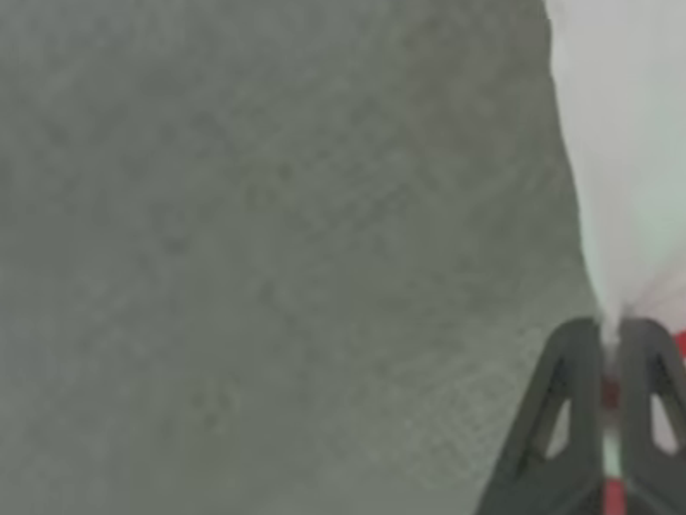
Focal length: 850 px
Looking through the camera, the spot at [339, 26] is about 0.19m away.
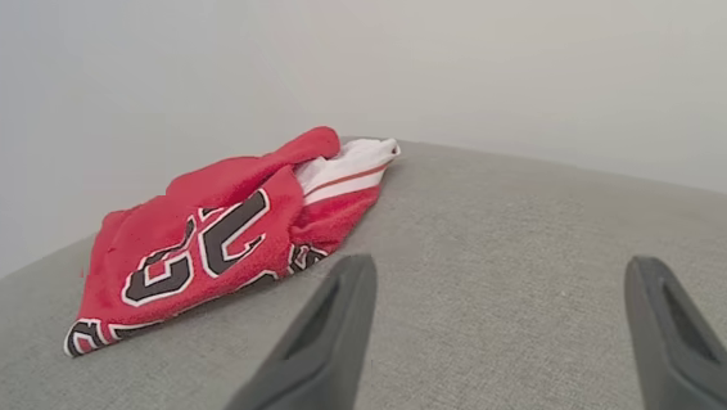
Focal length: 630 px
Looking through the camera, the spot at [713, 201] is about 0.40m away.
